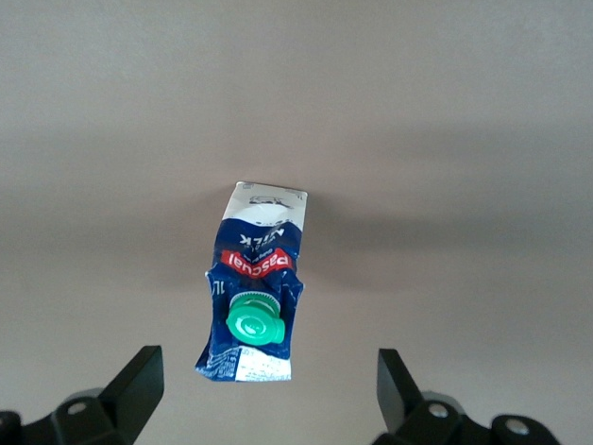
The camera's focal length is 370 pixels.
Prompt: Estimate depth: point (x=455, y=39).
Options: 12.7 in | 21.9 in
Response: 12.7 in

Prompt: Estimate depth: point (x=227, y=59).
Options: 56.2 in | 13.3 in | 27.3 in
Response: 13.3 in

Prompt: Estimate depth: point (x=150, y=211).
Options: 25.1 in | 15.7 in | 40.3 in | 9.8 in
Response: 15.7 in

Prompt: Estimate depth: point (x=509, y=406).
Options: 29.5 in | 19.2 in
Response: 19.2 in

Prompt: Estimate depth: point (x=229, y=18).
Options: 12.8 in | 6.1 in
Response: 12.8 in

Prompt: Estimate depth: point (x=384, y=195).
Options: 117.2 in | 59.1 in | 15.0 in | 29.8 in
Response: 15.0 in

